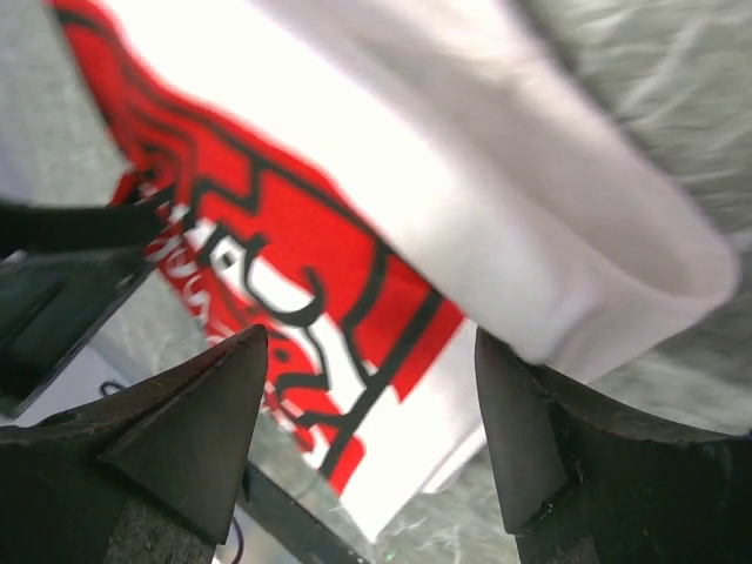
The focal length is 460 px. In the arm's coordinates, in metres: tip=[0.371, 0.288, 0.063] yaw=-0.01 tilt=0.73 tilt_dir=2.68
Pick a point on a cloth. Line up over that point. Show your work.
Cloth: pixel (350, 212)
Spot straight below the gripper: (404, 309)
Error right in the image ~ -0.024 m
Error up in the image ~ 0.030 m
Image right, in the arm's axes = (cos(yaw), sin(yaw)) = (cos(-0.01), sin(-0.01)) = (1.000, -0.010)
Image up, in the arm's axes = (-sin(yaw), cos(yaw)) = (0.010, 1.000)
Move = error right * image right + error up * image up = -0.024 * (1.000, -0.010) + 0.030 * (0.010, 1.000) = (-0.024, 0.030) m
New position = tip + move = (0.371, 0.288) + (-0.024, 0.030) = (0.347, 0.318) m
Length of the move = sqrt((-0.024)**2 + 0.030**2) = 0.038 m
Lined up to begin with (within 0.02 m)? 0.038 >= 0.02, so no
